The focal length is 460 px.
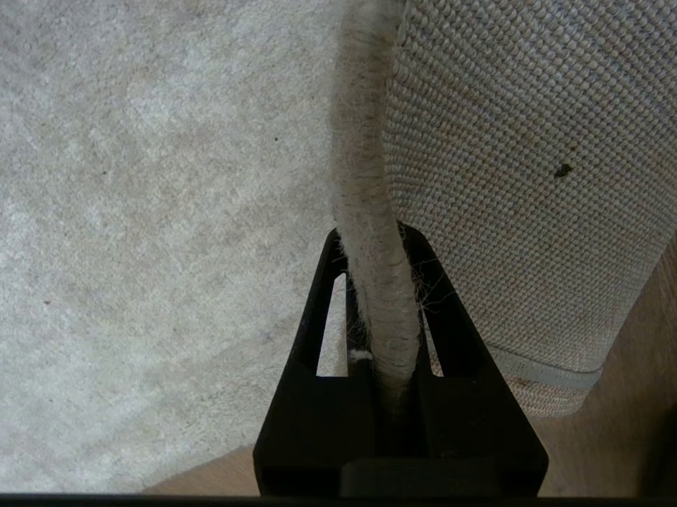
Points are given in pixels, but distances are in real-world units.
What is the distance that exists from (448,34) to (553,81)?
3.5cm

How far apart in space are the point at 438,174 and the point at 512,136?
0.03 m

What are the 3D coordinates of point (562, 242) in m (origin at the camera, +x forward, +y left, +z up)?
(0.162, -0.079, 0.004)

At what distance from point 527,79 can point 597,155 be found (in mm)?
37

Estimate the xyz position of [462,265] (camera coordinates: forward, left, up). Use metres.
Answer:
(0.161, -0.043, -0.004)

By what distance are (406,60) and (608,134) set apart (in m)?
0.07

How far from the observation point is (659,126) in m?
0.14

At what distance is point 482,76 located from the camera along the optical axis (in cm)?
12.8

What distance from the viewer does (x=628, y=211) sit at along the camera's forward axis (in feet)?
0.52

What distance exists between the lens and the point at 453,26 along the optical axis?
0.12 m

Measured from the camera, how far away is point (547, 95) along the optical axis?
0.434 ft

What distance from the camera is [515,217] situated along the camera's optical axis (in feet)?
0.51

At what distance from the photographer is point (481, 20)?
12.4 centimetres

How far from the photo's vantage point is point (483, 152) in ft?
0.46

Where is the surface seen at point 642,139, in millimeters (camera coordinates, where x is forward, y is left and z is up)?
(143, -95, 36)

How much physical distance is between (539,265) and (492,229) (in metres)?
0.03

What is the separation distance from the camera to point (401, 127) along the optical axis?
0.13m

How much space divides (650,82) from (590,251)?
5.9 cm
